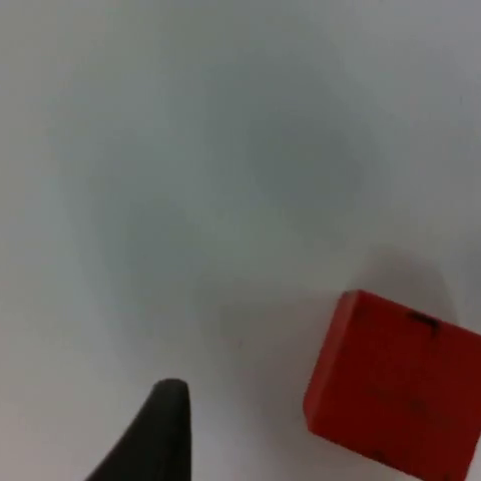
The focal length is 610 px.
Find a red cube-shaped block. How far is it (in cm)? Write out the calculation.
Pixel: (403, 387)
Edge pixels: (374, 460), (429, 316)
Size in the image = sqrt((429 - 374)^2 + (460 - 316)^2) = 154 px
Physical size ≈ 5.0 cm
Depth = focal length * physical size / size in the image = 610 * 5.0 / 154 = 19.8 cm
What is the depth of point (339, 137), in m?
0.259
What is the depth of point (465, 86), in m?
0.255
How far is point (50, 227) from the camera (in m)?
0.269
